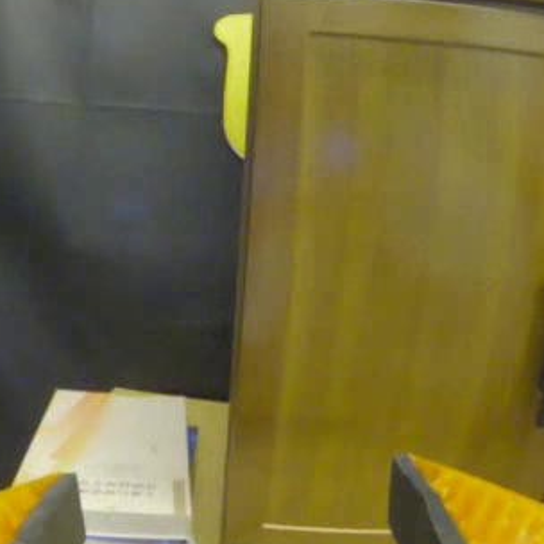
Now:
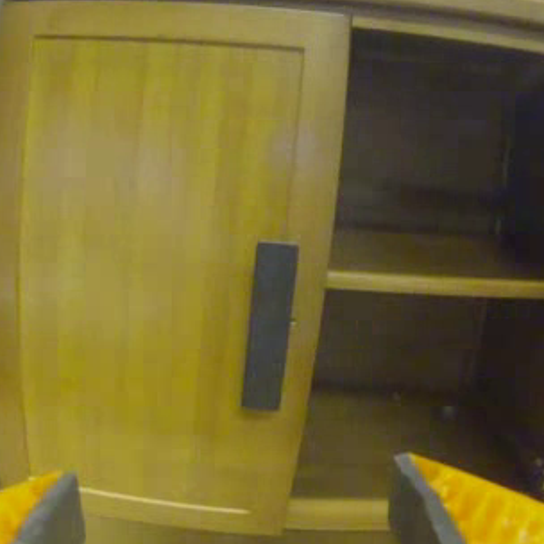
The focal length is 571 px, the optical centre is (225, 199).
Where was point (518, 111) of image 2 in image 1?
out of view
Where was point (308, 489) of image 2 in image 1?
hidden
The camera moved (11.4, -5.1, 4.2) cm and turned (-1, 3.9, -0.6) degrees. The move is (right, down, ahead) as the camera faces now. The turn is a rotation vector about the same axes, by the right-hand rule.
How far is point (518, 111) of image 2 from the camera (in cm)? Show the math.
Same point in image 1: out of view, so can't triangulate
Estimated depth: about 74.5 cm
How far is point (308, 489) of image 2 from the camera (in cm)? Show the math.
Same point in image 1: hidden, so can't triangulate
Estimated depth: about 57.9 cm
